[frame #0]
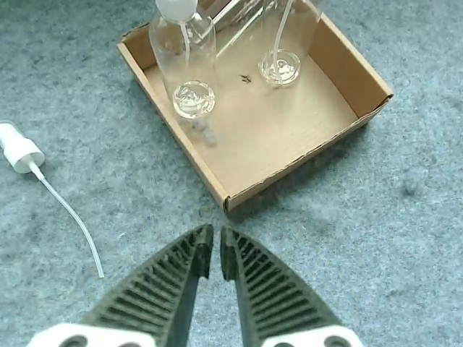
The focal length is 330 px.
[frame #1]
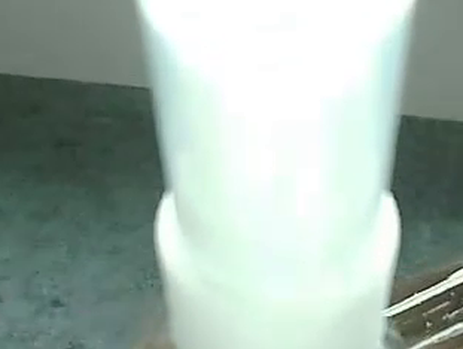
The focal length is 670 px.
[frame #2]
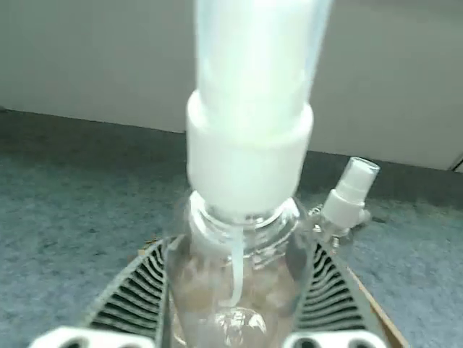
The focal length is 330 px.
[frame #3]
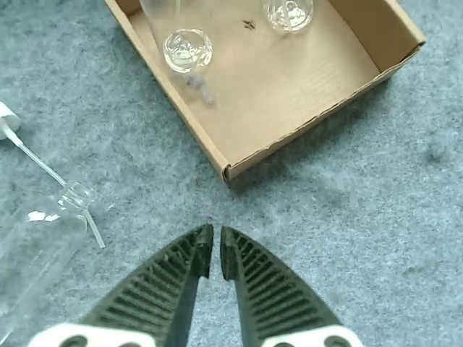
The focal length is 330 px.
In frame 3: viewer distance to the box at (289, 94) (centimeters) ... 24
